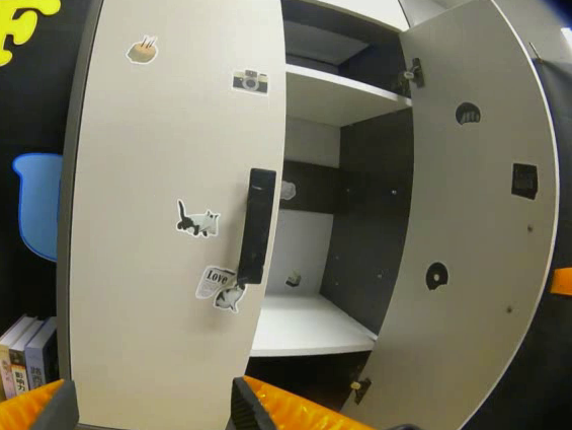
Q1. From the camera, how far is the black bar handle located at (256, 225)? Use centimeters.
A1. 37.4

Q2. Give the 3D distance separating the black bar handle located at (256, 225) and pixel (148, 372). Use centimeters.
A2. 28.6

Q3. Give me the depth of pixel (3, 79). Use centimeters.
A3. 53.6

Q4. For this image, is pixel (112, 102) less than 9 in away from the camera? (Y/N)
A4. N

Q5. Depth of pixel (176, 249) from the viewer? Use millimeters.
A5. 378

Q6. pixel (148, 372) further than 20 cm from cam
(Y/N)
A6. Y

